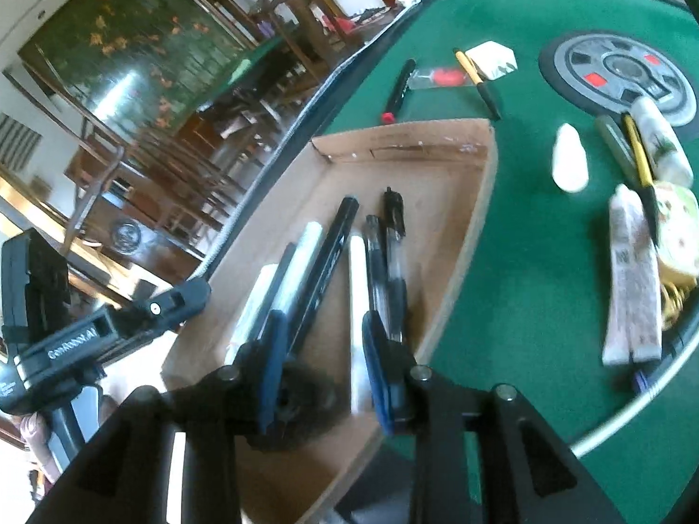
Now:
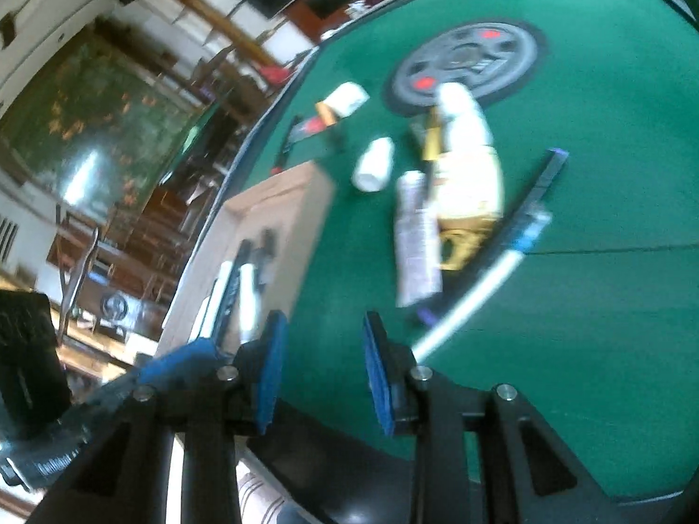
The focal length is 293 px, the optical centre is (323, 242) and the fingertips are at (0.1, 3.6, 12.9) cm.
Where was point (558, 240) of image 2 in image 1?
out of view
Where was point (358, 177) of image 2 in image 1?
[555, 165]
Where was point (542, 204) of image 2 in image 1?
out of view
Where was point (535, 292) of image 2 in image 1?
out of view
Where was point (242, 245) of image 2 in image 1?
[344, 205]
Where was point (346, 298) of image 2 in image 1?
[527, 325]
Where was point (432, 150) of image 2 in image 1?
[647, 171]
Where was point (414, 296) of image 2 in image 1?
[631, 354]
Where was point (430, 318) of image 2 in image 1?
[641, 386]
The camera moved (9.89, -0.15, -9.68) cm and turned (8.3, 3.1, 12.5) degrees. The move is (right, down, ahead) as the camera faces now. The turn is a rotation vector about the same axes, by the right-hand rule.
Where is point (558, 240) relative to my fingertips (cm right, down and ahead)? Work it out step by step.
Match in image 1: out of view, so can't triangulate
Depth by eye ≈ 12.9 cm
Right of the camera ≈ 13.7 cm
Down from the camera ≈ -0.1 cm
From the fingertips = (right, down, depth) - fingertips = (13.7, -0.1, 12.9) - (0.1, 3.6, 12.9) = (13.6, -3.7, 0.0) cm
Between the fingers? no
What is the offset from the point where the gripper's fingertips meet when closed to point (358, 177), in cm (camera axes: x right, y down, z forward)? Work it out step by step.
Match in image 1: (555, 165)
Lens distortion: too large to triangulate
Depth by eye ≈ 25.4 cm
Right of the camera ≈ 3.2 cm
Down from the camera ≈ -5.8 cm
From the fingertips = (right, down, depth) - fingertips = (3.2, -5.8, 25.4) - (0.1, 3.6, 12.9) = (3.1, -9.4, 12.5) cm
Between the fingers? no
